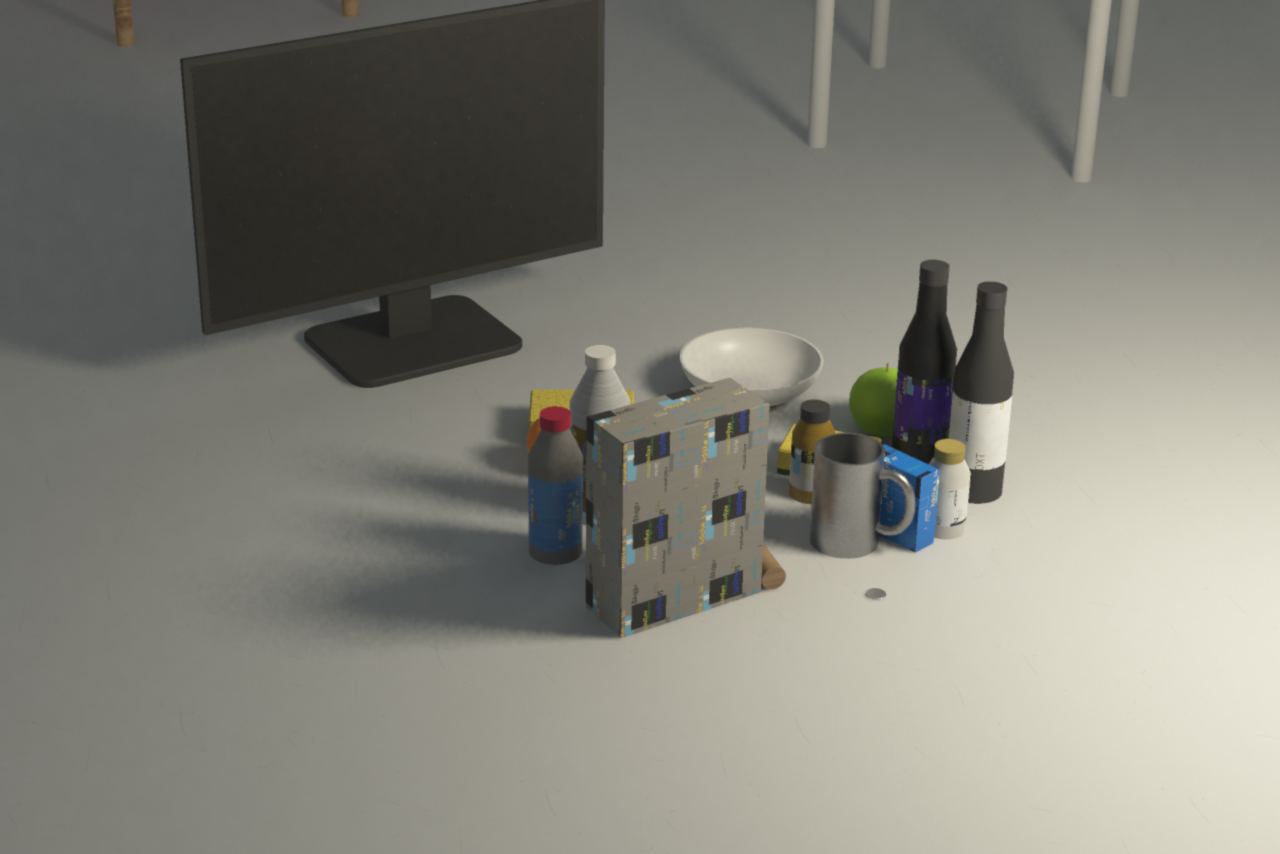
Q1. The mug located at (852, 496): more than 430cm from the lens or not?
A1. No

Q2. Please report the distance between the lens and the bottle located at (925, 369). In centimetres, please.
A2. 235

Q3. I'm checking: the surface at (706, 547) further than 160cm from the camera?
A3. Yes

Q4. Can you tell how far the bowl located at (754, 361) is from the camera, in centimetres?
A4. 262

